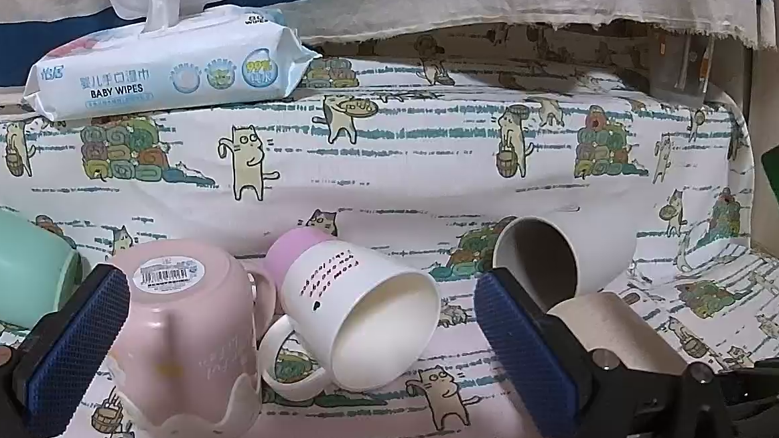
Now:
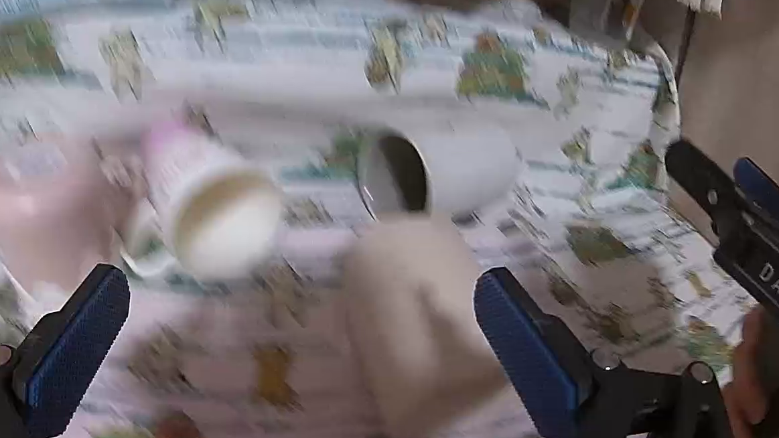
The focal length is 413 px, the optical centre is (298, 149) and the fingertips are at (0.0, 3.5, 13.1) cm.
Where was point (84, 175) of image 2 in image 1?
[234, 285]
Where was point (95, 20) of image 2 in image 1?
[205, 111]
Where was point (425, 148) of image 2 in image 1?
[566, 229]
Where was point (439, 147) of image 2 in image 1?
[575, 227]
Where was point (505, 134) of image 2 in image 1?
[620, 206]
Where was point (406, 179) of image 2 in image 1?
[534, 268]
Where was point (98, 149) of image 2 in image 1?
[234, 256]
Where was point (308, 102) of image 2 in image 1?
[439, 196]
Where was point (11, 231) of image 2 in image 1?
[135, 351]
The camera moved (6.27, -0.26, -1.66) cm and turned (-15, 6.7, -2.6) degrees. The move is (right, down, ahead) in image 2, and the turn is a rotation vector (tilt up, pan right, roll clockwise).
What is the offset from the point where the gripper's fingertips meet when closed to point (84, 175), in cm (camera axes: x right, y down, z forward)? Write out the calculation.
In image 1: (234, 285)
Lens distortion: too large to triangulate
Depth by eye ≈ 20.1 cm
Right of the camera ≈ -11.6 cm
Down from the camera ≈ 1.4 cm
From the fingertips = (right, down, depth) − fingertips = (-11.6, 1.4, 20.1) − (0.0, 3.5, 13.1) = (-11.6, -2.1, 7.0) cm
Would the fingertips close on that exact spot? no
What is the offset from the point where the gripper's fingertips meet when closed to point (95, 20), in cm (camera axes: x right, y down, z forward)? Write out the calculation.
In image 1: (205, 111)
Lens distortion: too large to triangulate
Depth by eye ≈ 27.5 cm
Right of the camera ≈ -15.4 cm
Down from the camera ≈ -9.8 cm
From the fingertips = (right, down, depth) − fingertips = (-15.4, -9.8, 27.5) − (0.0, 3.5, 13.1) = (-15.4, -13.3, 14.4) cm
Would the fingertips close on that exact spot? no
